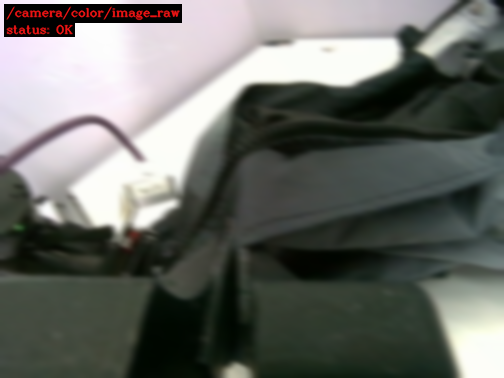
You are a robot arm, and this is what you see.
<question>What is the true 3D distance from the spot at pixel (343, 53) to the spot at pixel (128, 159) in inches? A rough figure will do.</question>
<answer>22in</answer>
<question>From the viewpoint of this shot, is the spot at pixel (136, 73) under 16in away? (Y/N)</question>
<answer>N</answer>
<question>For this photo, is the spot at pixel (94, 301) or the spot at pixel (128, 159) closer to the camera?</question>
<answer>The spot at pixel (94, 301)</answer>
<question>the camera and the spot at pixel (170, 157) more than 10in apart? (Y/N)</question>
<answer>Y</answer>
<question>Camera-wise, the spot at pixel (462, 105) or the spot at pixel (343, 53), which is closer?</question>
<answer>The spot at pixel (462, 105)</answer>
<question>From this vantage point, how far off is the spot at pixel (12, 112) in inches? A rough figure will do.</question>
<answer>25in</answer>
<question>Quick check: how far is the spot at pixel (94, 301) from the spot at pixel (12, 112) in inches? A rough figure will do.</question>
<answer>31in</answer>
